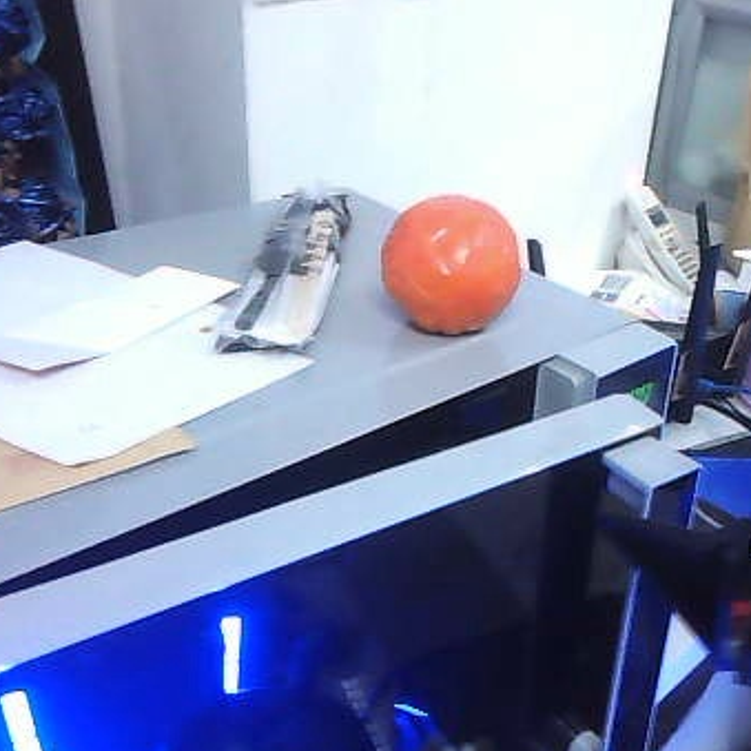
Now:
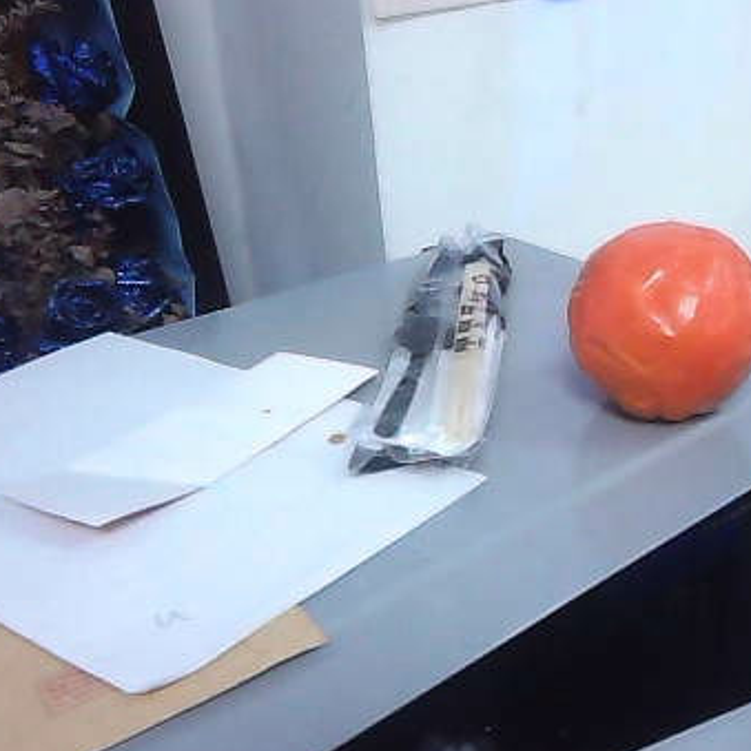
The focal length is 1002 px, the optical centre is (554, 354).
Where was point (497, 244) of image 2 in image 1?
[341, 198]
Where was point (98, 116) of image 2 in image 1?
[10, 59]
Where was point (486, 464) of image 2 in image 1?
[314, 352]
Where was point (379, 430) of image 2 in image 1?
[238, 325]
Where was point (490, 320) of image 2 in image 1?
[329, 255]
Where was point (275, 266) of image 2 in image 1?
[154, 198]
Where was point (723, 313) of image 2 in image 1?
[485, 262]
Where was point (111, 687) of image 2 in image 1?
[52, 462]
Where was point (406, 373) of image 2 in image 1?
[261, 287]
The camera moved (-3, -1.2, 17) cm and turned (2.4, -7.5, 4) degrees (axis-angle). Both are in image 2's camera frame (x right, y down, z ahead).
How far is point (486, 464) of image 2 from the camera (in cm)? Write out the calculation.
In image 1: (314, 352)
Lens distortion: small
Corrected for the turn = (314, 352) rotated by (-2.4, 7.5, -4) degrees = (451, 405)
Parallax in y = 405 - 464 = -59 px
Pixels from centre = 405 - 354 = 51 px
Depth = (focal length * move down - pixels from centre * move ahead) / parallax = (1002 * (-1.2) - 51 * 17) / (-59) = (-1202.4 - 867) / (-59) = -2069.4 / (-59) = 35.1 cm
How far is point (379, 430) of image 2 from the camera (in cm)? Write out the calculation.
In image 1: (238, 325)
Lens distortion: small
Corrected for the turn = (238, 325) rotated by (-2.4, 7.5, -4) degrees = (377, 384)
Parallax in y = 384 - 430 = -46 px
Pixels from centre = 384 - 354 = 30 px
Depth = (focal length * move down - pixels from centre * move ahead) / parallax = (1002 * (-1.2) - 30 * 17) / (-46) = (-1202.4 - 510) / (-46) = -1712.4 / (-46) = 37.2 cm
